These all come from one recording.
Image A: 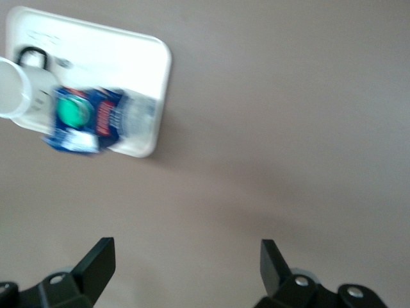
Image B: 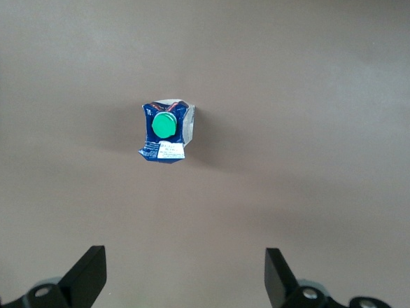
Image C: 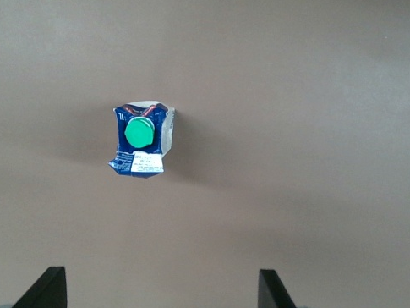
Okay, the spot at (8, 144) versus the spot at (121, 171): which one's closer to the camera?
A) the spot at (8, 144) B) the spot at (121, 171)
B
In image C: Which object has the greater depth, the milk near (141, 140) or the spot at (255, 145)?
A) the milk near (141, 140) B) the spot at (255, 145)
B
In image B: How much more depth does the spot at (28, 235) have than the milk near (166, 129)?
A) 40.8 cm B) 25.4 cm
B
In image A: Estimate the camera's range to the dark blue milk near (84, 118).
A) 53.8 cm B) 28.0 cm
B
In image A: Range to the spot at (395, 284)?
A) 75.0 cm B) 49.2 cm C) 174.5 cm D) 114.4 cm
B
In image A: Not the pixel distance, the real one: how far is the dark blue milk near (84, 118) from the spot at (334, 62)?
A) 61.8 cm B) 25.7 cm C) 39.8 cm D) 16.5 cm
C
